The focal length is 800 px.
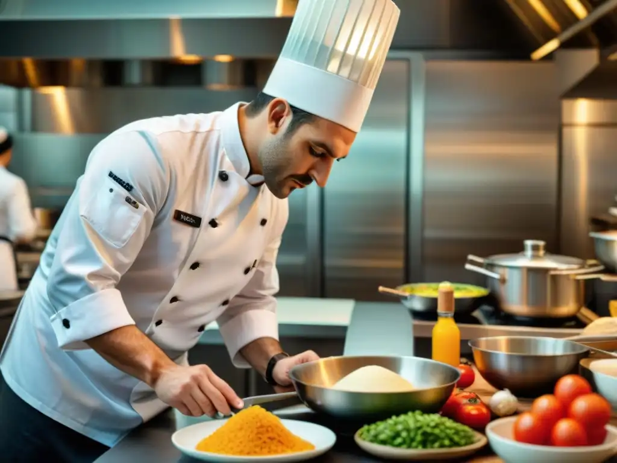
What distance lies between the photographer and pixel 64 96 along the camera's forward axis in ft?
16.1

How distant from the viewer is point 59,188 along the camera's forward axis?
4.91m

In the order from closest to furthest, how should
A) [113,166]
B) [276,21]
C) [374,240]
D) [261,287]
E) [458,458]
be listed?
[458,458]
[113,166]
[261,287]
[276,21]
[374,240]

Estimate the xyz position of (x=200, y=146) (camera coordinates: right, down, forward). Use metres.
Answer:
(-0.24, -0.19, 1.81)

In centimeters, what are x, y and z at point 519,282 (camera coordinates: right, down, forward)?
(69, 17, 263)

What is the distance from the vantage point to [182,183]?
1755mm

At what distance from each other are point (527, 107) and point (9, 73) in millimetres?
2966

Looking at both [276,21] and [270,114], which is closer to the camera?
[270,114]

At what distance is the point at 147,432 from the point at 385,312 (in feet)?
5.89

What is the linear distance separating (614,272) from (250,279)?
1.48 m

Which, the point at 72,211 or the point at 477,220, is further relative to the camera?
the point at 477,220

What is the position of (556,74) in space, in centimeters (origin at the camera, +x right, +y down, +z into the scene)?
(133, -84, 431)

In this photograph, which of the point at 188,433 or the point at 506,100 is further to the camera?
the point at 506,100

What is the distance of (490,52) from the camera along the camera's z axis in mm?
4434

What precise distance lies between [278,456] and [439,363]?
1.49 ft

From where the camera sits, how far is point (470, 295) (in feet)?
8.86

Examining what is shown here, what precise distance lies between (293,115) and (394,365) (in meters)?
0.56

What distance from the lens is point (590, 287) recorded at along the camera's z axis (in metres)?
3.57

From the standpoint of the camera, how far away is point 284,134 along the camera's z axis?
168cm

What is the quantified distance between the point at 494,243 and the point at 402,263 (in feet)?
1.69

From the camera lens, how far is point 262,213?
1918mm

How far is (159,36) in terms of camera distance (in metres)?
4.00

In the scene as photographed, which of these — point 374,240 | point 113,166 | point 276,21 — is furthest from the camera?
point 374,240
